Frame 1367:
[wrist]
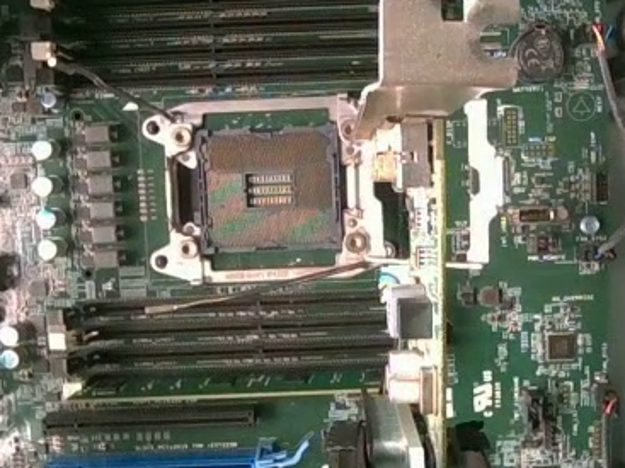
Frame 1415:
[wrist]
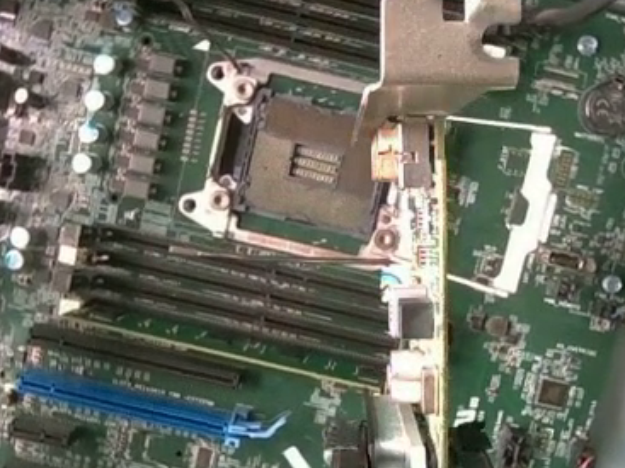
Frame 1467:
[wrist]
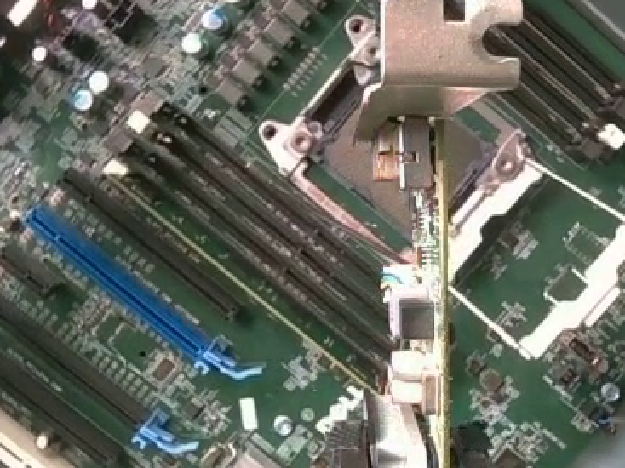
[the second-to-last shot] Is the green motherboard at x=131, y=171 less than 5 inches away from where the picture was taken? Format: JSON {"value": false}
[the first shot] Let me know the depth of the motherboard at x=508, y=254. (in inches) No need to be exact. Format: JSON {"value_in": 11}
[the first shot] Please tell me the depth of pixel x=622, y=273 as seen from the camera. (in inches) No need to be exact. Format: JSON {"value_in": 12}
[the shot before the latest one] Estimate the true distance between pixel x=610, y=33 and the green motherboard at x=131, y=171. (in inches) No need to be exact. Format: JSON {"value_in": 8}
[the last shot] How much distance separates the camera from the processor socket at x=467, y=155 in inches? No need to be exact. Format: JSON {"value_in": 11}
